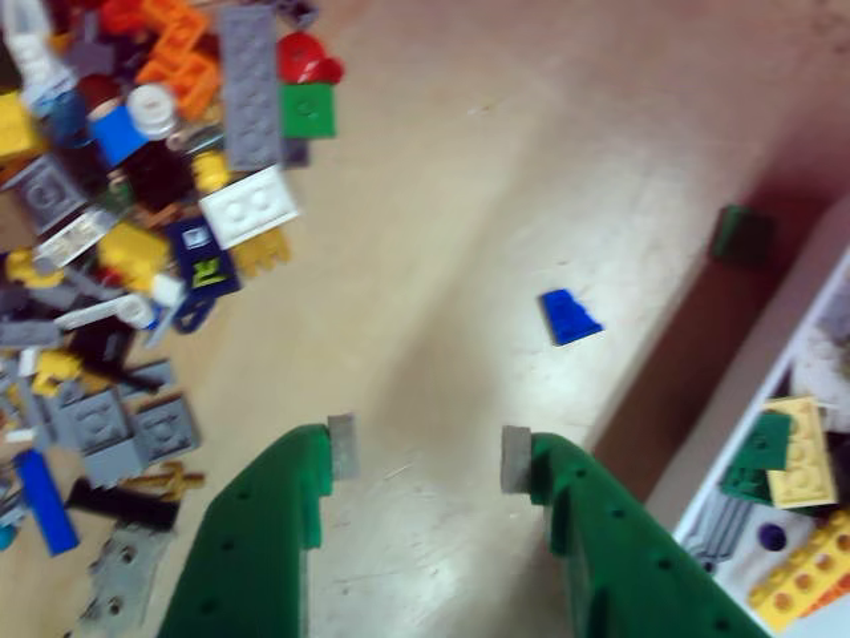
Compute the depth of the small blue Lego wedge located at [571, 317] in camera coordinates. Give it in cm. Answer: 21.5cm
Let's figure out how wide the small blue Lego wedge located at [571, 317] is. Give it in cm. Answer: 2.0cm
